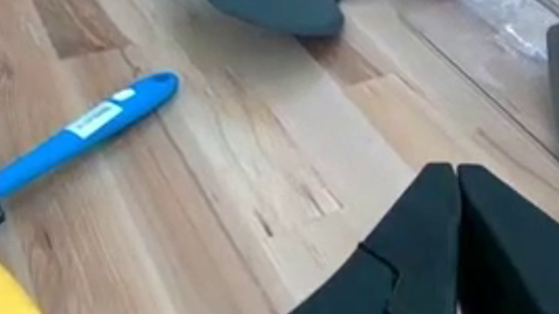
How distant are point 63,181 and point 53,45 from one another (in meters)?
0.109

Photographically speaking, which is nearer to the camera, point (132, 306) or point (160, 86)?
point (132, 306)

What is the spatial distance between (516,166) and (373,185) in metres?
0.079

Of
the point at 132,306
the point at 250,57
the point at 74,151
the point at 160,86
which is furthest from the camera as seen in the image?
the point at 250,57

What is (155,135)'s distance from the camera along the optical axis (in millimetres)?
358

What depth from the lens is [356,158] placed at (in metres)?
0.351

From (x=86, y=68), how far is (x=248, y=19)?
0.092 metres

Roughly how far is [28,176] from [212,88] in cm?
10.8

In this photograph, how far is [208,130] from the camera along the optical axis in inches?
14.24

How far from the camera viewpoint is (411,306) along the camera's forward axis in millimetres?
63

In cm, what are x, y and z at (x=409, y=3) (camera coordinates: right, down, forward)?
(9.0, -10.7, 46.1)

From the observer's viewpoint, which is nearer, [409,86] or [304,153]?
[304,153]

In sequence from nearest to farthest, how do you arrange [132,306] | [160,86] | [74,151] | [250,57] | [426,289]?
[426,289] < [132,306] < [74,151] < [160,86] < [250,57]

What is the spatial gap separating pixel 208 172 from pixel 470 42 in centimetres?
19.8

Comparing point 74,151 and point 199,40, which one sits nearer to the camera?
point 74,151

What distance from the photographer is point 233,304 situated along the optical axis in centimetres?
28.9

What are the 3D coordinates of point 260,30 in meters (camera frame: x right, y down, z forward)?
(-0.011, -0.079, 0.428)

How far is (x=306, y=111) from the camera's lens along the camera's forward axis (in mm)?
375

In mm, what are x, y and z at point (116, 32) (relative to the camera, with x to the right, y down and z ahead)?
(-95, -75, 421)

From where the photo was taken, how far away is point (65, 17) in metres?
0.429

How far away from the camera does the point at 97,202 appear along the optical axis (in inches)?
12.84

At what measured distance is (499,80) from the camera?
40.3cm

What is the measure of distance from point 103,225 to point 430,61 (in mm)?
212
